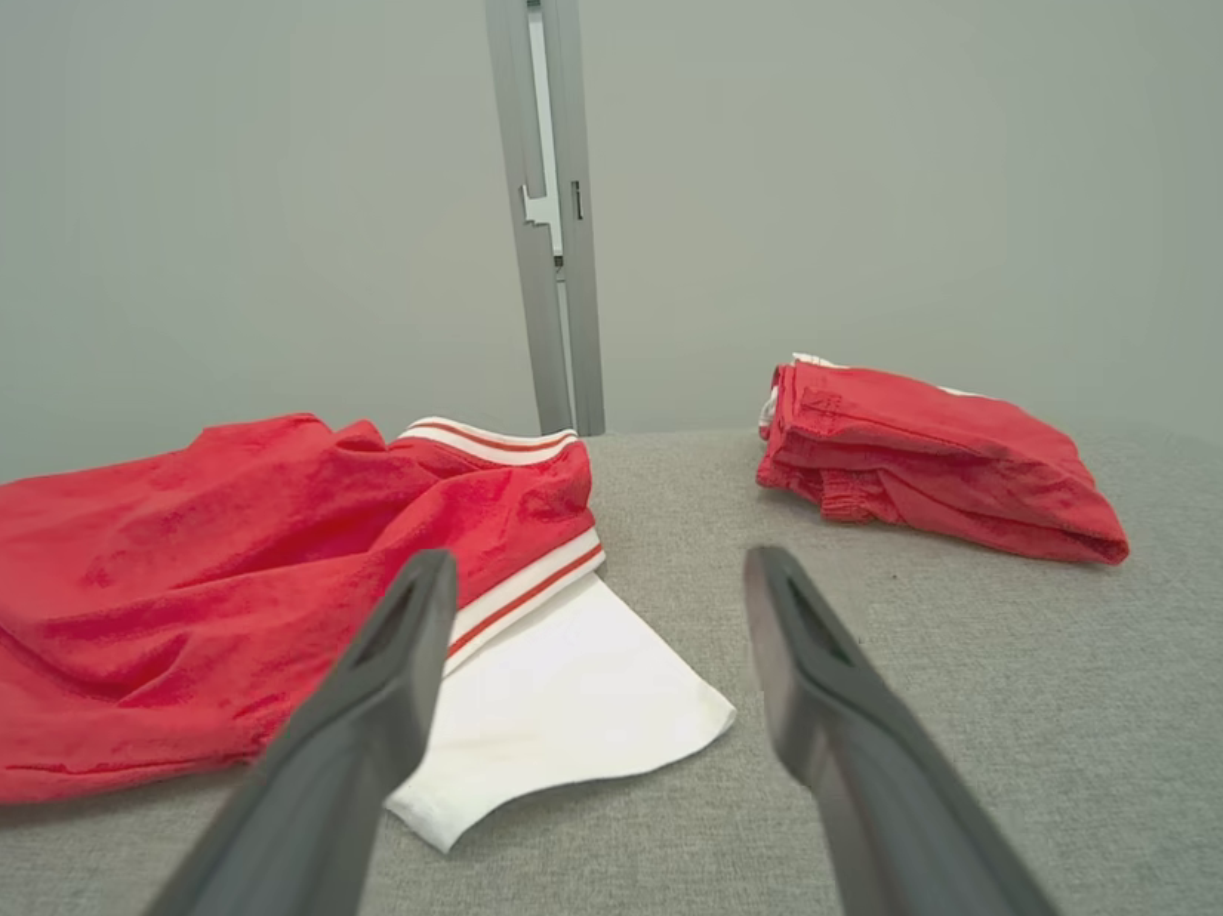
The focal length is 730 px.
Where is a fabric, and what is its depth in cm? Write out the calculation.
Pixel: (578, 703)
Opposite edges: (412, 825), (665, 645)
Apparent size = √((665 − 412)² + (825 − 645)²) = 310 px
True size ≈ 11.6 cm
Distance from the camera = focal length × true size ÷ apparent size = 730 × 11.6 ÷ 310 = 27.3 cm
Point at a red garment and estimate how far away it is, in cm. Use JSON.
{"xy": [900, 452], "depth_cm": 34.0}
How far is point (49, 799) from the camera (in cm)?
24.1
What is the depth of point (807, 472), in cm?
37.4
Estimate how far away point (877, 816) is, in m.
0.069
